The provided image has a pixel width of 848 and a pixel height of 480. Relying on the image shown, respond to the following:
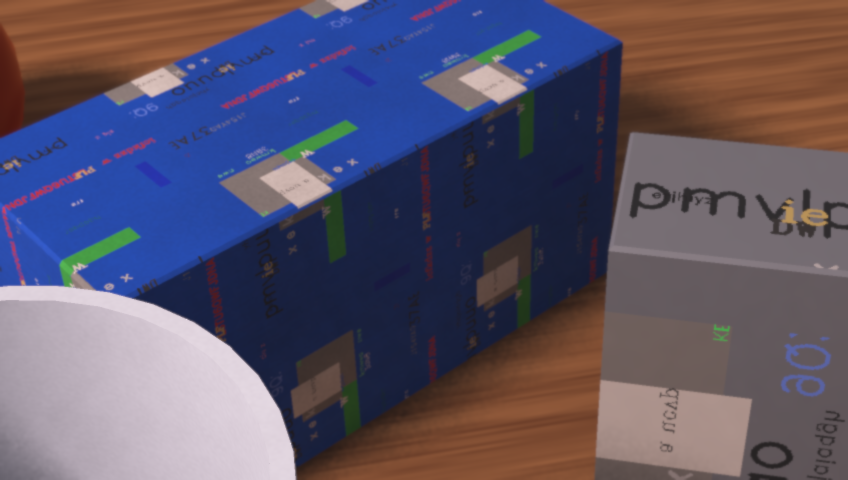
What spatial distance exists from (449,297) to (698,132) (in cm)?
12.5

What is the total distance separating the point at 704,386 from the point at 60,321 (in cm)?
12.9

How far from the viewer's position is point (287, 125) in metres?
0.310

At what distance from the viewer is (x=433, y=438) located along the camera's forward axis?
1.095 feet

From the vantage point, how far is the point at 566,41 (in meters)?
0.333

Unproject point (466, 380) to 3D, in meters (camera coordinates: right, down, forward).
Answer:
(0.010, 0.034, 0.348)

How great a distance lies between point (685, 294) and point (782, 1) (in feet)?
0.807

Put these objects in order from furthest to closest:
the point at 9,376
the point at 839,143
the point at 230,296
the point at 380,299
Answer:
the point at 839,143, the point at 380,299, the point at 230,296, the point at 9,376

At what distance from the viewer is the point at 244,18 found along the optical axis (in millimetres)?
484

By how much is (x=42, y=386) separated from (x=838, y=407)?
0.148 meters

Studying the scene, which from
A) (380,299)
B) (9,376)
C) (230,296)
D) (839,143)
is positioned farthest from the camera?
(839,143)

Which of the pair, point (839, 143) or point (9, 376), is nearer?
point (9, 376)

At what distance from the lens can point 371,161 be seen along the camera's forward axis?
29.9 cm

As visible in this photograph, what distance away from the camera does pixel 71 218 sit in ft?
0.942

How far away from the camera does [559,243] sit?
35.5 cm

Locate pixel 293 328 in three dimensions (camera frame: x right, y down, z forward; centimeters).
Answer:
(-2.7, 1.8, 30.3)

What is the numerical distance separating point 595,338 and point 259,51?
4.23 inches

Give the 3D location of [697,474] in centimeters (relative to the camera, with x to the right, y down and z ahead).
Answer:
(5.5, 4.7, 29.2)

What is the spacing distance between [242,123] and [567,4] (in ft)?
0.661

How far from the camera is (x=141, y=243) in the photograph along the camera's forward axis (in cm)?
28.0

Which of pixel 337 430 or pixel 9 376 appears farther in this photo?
pixel 337 430

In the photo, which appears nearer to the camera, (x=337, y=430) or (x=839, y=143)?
(x=337, y=430)

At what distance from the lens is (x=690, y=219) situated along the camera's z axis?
0.875 ft
